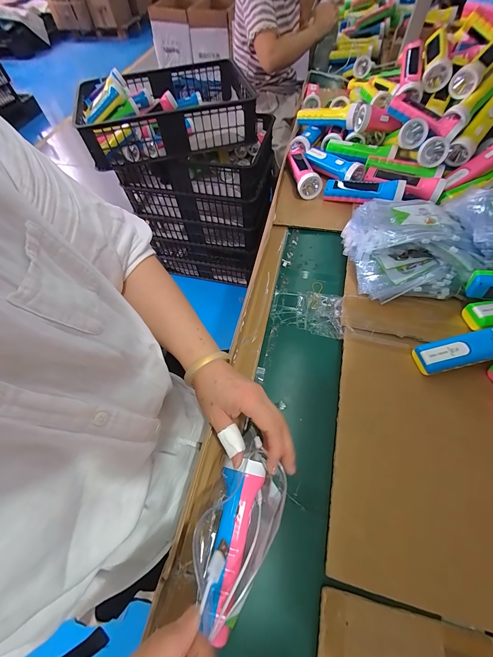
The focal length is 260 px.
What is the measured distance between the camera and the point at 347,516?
305 mm

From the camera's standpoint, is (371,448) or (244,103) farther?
(244,103)

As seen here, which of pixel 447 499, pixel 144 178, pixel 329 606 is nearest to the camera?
pixel 329 606

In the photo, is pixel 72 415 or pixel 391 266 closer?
pixel 72 415

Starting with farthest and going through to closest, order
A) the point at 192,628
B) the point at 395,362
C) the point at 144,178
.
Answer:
the point at 144,178 → the point at 395,362 → the point at 192,628

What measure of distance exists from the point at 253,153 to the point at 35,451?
45.68 inches

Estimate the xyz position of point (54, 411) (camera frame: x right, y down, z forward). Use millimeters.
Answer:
(-144, 63, 193)

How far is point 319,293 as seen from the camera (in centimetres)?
49.1

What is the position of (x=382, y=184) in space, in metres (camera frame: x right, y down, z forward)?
(0.289, -0.306, 0.548)

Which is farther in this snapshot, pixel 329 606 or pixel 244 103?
pixel 244 103

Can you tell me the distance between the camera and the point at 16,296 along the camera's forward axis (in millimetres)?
183

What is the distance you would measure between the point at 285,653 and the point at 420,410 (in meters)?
0.31

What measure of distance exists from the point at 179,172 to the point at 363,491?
3.589ft

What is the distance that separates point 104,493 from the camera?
0.771 ft

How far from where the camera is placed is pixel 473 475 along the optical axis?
12.74 inches

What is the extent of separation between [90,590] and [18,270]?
0.33 metres

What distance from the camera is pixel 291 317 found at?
0.47m

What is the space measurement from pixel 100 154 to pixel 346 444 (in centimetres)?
106.3

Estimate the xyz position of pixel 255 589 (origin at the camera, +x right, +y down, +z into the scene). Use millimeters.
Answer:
(11, 299, 296)

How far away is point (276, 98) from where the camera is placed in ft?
3.89

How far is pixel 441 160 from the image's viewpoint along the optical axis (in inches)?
21.02

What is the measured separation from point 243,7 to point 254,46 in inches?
5.18

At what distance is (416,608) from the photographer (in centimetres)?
26.8
